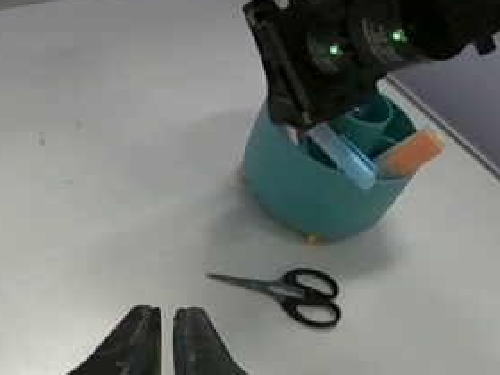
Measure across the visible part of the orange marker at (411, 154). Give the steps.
Physical size ≈ 6.4 cm
Edge pixels: (375, 176), (439, 138)
Apparent size = √((439 − 375)² + (176 − 138)²) = 74 px
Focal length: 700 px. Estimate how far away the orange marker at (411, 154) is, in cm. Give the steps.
Distance from the camera = focal length × physical size / apparent size = 700 × 6.4 / 74 = 60.5 cm
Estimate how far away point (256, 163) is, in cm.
62.1
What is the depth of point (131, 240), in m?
0.581
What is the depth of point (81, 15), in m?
0.767
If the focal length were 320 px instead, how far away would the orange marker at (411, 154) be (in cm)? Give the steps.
Distance from the camera = focal length × physical size / apparent size = 320 × 6.4 / 74 = 27.7 cm
